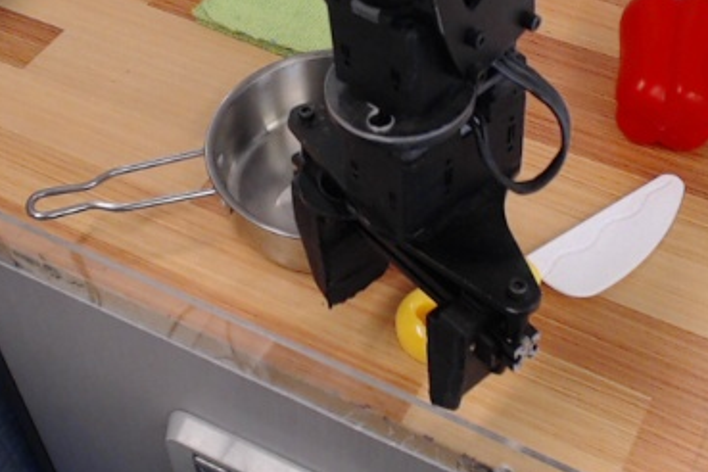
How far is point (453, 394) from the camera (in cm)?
34.5
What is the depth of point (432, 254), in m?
0.321
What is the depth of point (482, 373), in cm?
36.1
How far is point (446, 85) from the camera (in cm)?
29.6
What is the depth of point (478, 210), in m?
0.332
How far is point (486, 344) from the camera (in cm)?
33.0
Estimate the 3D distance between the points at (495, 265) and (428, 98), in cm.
5.5
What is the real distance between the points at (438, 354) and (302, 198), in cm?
6.5
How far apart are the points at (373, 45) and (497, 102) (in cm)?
4.9
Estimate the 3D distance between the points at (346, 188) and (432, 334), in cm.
4.9
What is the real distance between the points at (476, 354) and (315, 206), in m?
0.068
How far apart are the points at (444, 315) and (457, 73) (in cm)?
7.7
